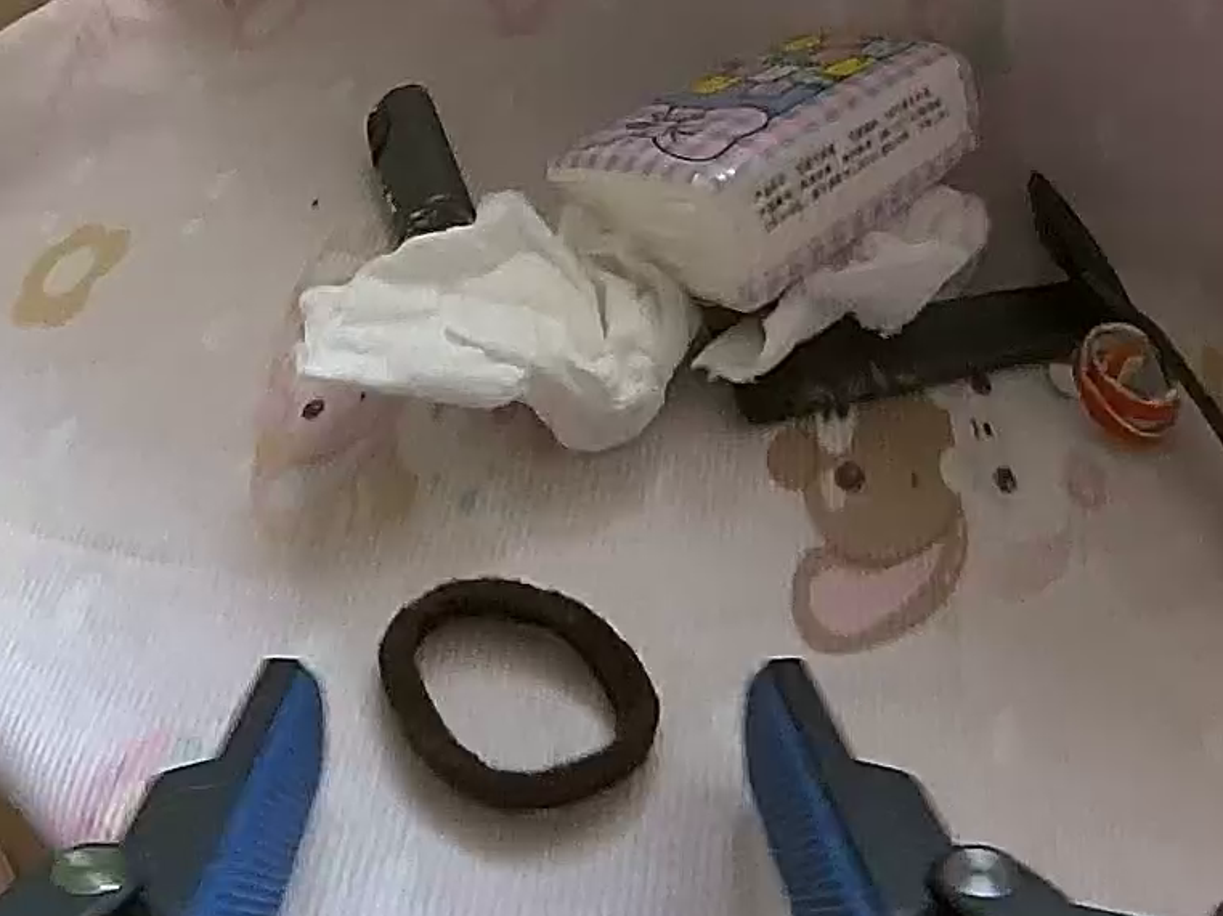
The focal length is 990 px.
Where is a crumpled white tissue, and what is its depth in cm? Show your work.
Pixel: (488, 324)
Opposite edges: (357, 271), (684, 358)
Apparent span = √((684 − 357)² + (358 − 271)²) = 338 px
True span ≈ 5.8 cm
Depth = focal length × true span / apparent span = 990 × 5.8 / 338 = 17.0 cm
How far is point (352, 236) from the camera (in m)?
0.212
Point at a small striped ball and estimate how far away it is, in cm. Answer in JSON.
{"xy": [1122, 380], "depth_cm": 16.7}
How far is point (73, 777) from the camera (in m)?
0.129
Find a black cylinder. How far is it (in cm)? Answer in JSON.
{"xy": [414, 164], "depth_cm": 21.0}
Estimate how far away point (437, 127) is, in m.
0.218
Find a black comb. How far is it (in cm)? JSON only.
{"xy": [922, 347], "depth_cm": 17.9}
